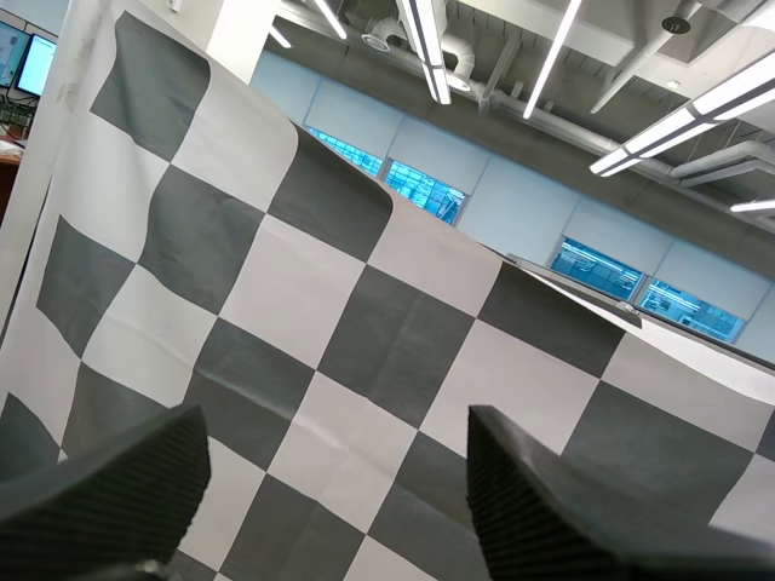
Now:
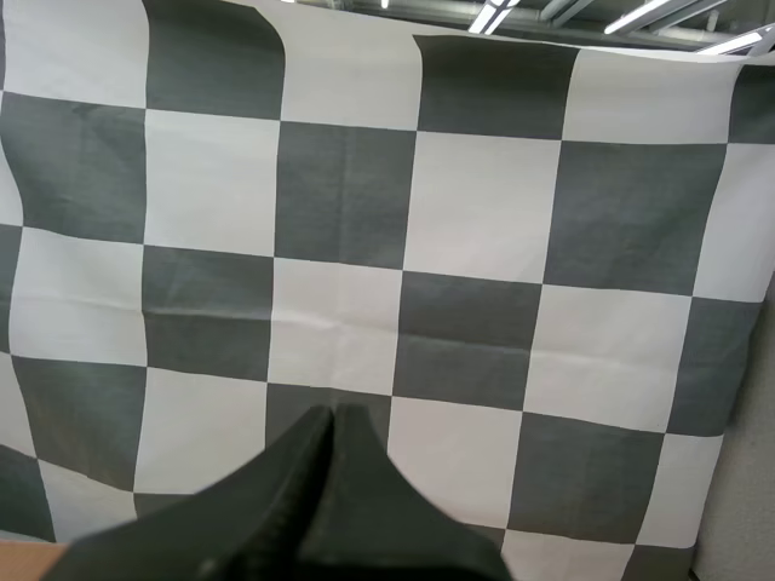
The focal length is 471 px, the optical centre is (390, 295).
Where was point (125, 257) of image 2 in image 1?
[200, 320]
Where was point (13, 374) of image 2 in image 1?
[75, 377]
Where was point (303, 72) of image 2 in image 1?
[399, 236]
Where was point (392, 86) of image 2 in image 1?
[469, 276]
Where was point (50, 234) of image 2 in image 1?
[153, 278]
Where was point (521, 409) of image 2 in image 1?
out of view
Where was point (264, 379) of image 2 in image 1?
[265, 469]
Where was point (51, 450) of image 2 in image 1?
[73, 450]
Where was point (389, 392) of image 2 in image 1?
[365, 530]
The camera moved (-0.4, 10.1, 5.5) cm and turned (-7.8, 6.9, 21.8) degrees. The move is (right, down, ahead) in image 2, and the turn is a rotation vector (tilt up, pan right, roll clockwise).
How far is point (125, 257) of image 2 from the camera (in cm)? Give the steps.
Match in image 1: (200, 320)
Lens distortion: small
Without the rotation = (200, 320) rotated by (7.8, -6.9, -21.8) degrees = (146, 340)
Parallax in y = 340 - 257 = 83 px
Pixels from centre = 340 - 295 = 45 px
Depth = (focal length · move down - pixels from centre · move ahead) / parallax = (471 · 10.1 - 45 · 5.5) / 83 = (4757.1 - 247.5) / 83 = 4509.6 / 83 = 54.3 cm
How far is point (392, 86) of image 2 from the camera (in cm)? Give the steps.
Match in image 1: (469, 276)
Lens distortion: small
Without the rotation = (469, 276) rotated by (7.8, -6.9, -21.8) degrees = (389, 195)
Parallax in y = 195 - 86 = 109 px
Pixels from centre = 195 - 295 = -100 px
Depth = (focal length · move down - pixels from centre · move ahead) / parallax = (471 · 10.1 - (-100) · 5.5) / 109 = (4757.1 - (-550)) / 109 = 5307.1 / 109 = 48.7 cm
